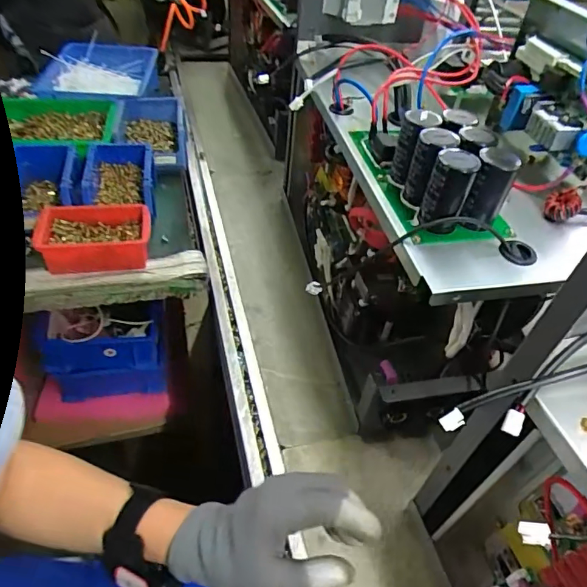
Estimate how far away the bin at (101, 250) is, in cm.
66.7
